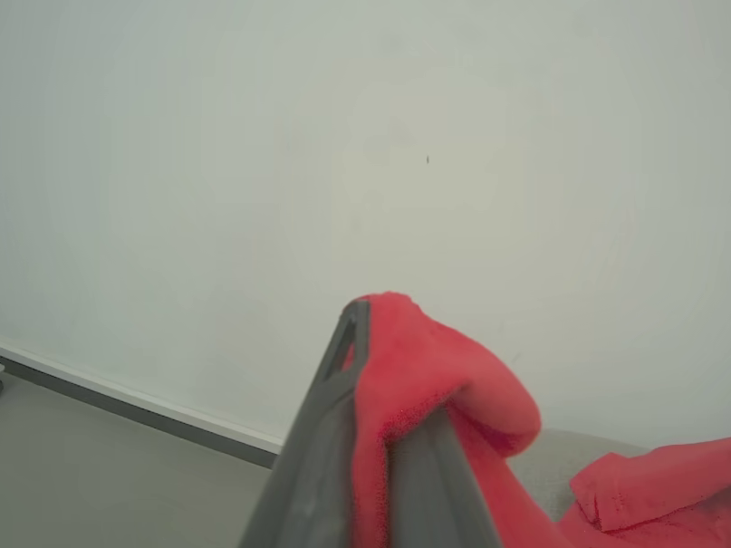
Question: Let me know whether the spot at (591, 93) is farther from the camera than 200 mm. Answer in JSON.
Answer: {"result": true}

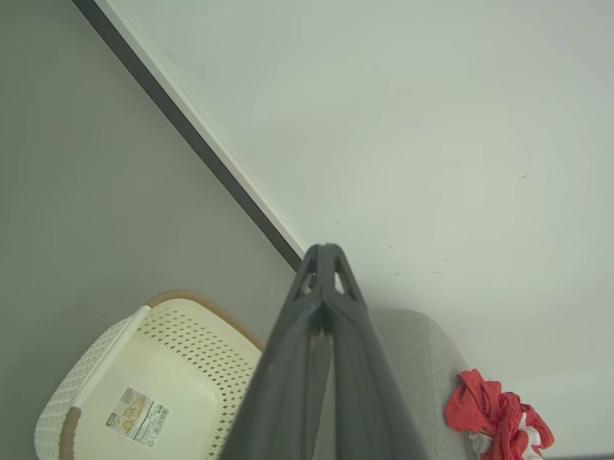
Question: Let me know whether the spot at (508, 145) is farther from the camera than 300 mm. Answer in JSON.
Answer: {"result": true}

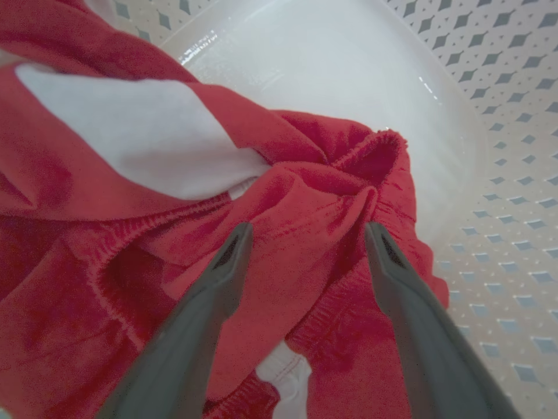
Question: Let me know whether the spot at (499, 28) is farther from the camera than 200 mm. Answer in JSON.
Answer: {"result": false}

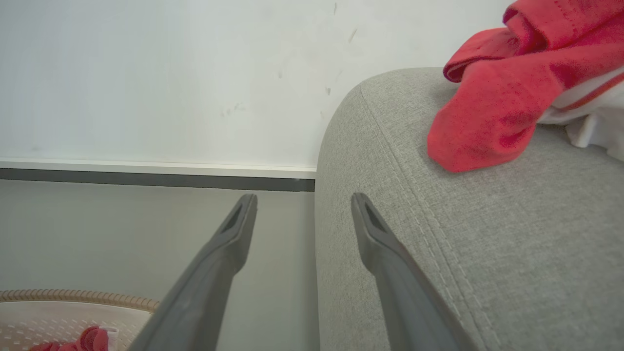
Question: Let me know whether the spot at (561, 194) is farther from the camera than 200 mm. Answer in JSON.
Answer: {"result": false}

